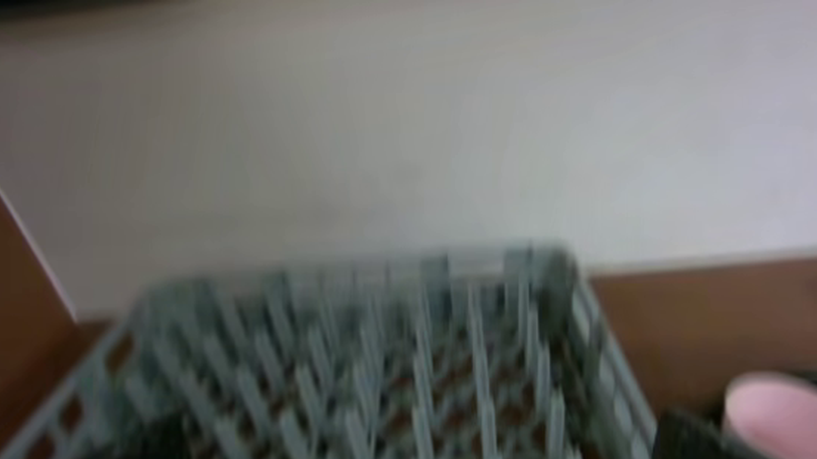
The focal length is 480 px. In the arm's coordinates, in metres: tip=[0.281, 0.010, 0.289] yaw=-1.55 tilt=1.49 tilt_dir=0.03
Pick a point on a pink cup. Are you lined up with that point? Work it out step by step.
Pink cup: at (783, 418)
Spot straight below the gripper: below the picture
Offset right in the picture ≈ 0.232 m
Offset up in the picture ≈ 0.170 m
Picture right, in the arm's axes = (cos(yaw), sin(yaw)) = (cos(-1.55), sin(-1.55)) = (0.021, -1.000)
Picture up, in the arm's axes = (-sin(yaw), cos(yaw)) = (1.000, 0.021)
Move = offset right × picture right + offset up × picture up = 0.232 × (0.021, -1.000) + 0.170 × (1.000, 0.021) = (0.175, -0.228) m
Goal = tip + move = (0.281, 0.010) + (0.175, -0.228) = (0.456, -0.218) m
Distance to move = √(0.175² + (-0.228)²) = 0.287 m
Lined up (within 0.02 m)? 0.287 ≥ 0.02, so no
